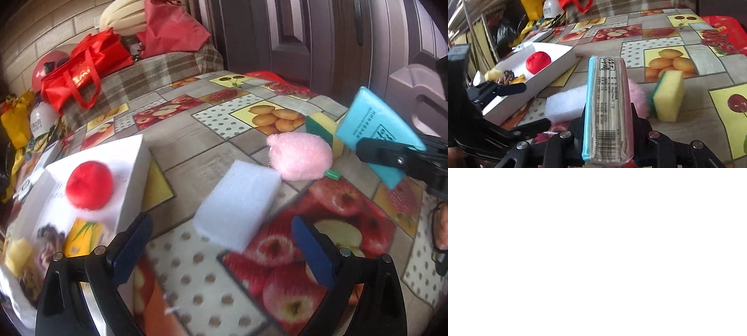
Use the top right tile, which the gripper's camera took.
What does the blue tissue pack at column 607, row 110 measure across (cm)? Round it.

3 cm

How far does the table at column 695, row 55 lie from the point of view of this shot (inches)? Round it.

11 in

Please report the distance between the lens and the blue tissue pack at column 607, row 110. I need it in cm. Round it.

8 cm

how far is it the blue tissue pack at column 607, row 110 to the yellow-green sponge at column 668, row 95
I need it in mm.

100 mm

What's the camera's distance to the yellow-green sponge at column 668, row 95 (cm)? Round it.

15 cm

